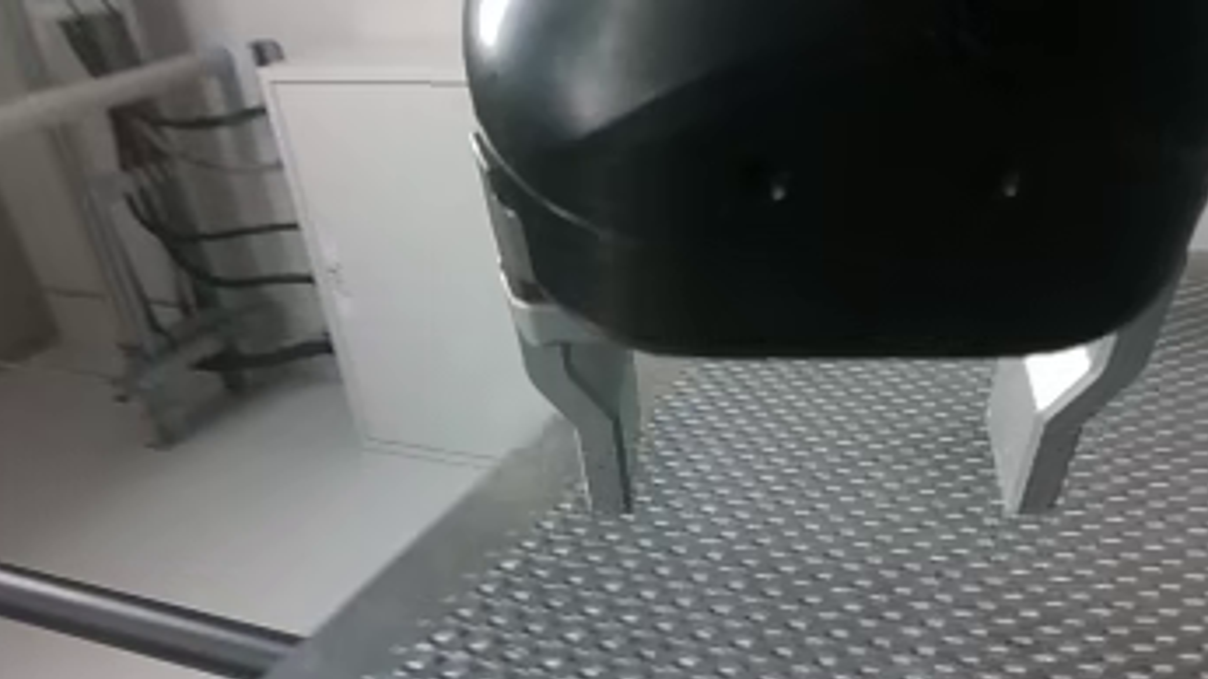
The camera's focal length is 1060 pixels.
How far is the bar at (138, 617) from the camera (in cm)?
54.9
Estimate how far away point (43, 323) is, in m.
2.643
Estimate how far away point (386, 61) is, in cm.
171.2
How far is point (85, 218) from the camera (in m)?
1.982
